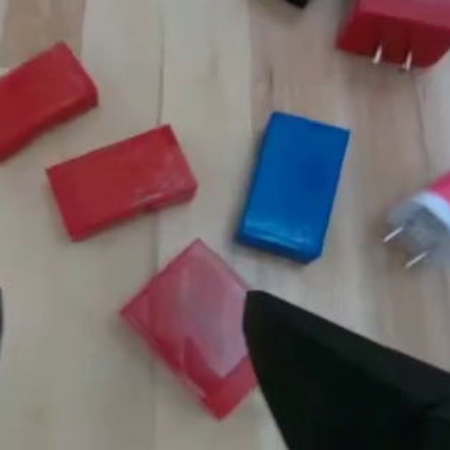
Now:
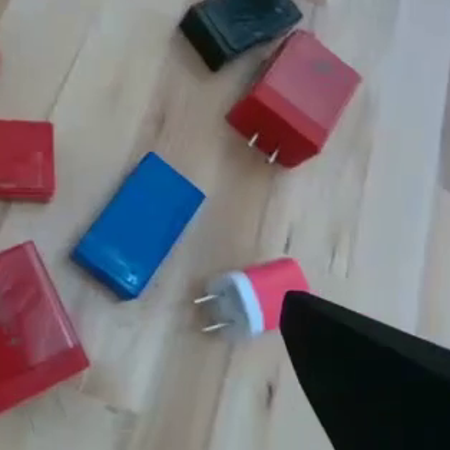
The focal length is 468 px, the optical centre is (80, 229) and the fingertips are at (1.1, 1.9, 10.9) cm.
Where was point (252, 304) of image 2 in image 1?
out of view
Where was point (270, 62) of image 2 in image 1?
out of view
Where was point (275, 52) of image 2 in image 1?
out of view
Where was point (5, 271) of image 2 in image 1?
[186, 275]
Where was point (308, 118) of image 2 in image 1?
[436, 4]
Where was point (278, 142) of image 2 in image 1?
[409, 45]
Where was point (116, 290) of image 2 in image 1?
[295, 256]
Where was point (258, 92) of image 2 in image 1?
[365, 5]
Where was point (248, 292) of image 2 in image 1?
[444, 209]
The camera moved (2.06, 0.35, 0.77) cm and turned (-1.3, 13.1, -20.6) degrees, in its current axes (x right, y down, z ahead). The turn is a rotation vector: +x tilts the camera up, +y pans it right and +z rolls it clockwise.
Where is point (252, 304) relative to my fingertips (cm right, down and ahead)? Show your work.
Match in image 1: out of view, so can't triangulate
Depth ≈ 19.7 cm
Right of the camera = (x - centre x) × depth / focal length = (252 - 80) × 19.7 / 468 = 7.2 cm
Down from the camera = (y - centre y) × depth / focal length = (304 - 229) × 19.7 / 468 = 3.2 cm
From the fingertips = (right, down, depth) - fingertips = (7.2, 3.2, 19.7) - (1.1, 1.9, 10.9) = (6.1, 1.3, 8.8) cm
Between the fingers? no
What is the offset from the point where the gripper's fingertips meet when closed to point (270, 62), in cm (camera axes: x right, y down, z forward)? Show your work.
Match in image 1: out of view, so can't triangulate
Depth ≈ 25.0 cm
Right of the camera = (x - centre x) × depth / focal length = (270 - 80) × 25.0 / 468 = 10.1 cm
Down from the camera = (y - centre y) × depth / focal length = (62 - 229) × 25.0 / 468 = -8.9 cm
From the fingertips = (right, down, depth) - fingertips = (10.1, -8.9, 25.0) - (1.1, 1.9, 10.9) = (9.0, -10.8, 14.1) cm
Between the fingers? no
